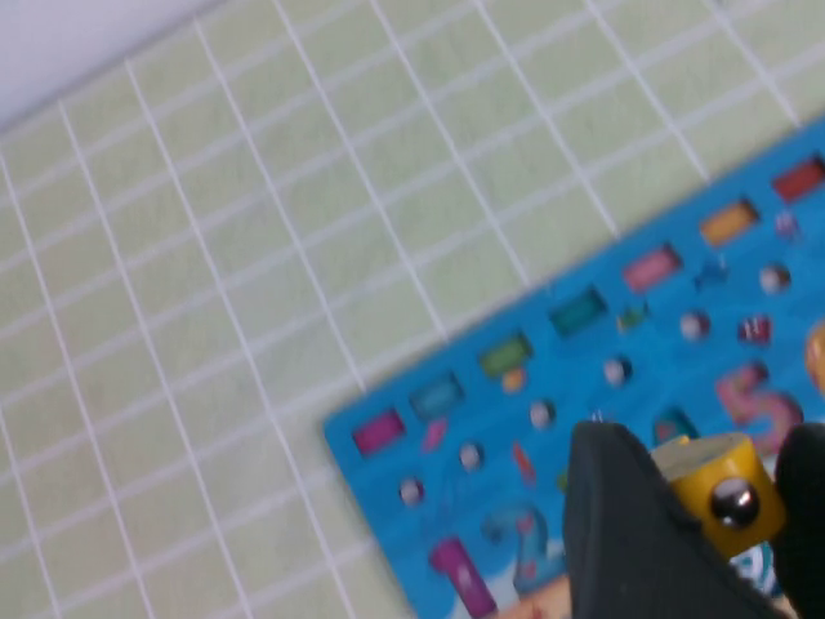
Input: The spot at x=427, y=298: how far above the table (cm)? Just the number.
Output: 0.0
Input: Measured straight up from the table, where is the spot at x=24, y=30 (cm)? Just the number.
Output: 4.6
